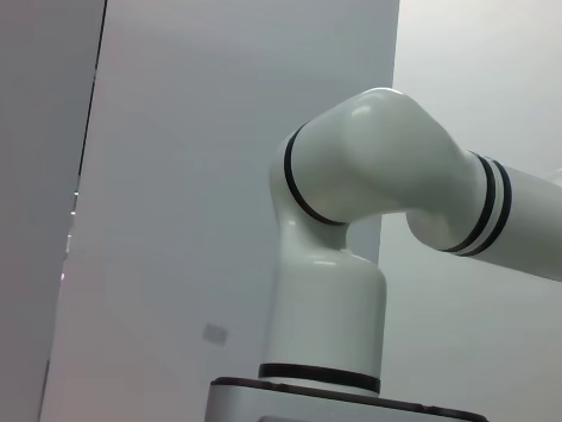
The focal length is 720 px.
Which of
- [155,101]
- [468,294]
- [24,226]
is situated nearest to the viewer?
[24,226]

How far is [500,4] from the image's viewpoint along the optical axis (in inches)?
115.36

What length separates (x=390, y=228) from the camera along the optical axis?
2.66 metres

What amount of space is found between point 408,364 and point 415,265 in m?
0.35

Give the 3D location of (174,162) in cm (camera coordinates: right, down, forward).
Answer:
(-13.9, -6.4, 94.3)

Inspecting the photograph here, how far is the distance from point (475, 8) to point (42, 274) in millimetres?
2479

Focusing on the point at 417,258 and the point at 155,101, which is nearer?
the point at 155,101

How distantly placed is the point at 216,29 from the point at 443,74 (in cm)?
202.4

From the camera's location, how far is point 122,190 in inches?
36.86

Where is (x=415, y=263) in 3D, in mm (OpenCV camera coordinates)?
(485, 189, 2614)

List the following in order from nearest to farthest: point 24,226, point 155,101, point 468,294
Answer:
point 24,226
point 155,101
point 468,294

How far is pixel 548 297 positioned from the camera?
2550 mm

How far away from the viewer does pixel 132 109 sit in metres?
0.95

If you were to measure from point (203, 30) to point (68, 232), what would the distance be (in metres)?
0.32

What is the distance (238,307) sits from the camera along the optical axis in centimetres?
91.9

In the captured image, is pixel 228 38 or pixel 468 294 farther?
pixel 468 294

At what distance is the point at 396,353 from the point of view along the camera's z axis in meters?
2.53

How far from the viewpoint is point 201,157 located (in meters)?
0.94

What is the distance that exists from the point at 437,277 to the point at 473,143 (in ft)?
1.80

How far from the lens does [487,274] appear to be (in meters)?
2.58

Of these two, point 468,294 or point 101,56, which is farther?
point 468,294

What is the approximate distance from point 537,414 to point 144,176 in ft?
6.58

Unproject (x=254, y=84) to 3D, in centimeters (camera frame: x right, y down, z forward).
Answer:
(-3.5, -16.7, 95.9)
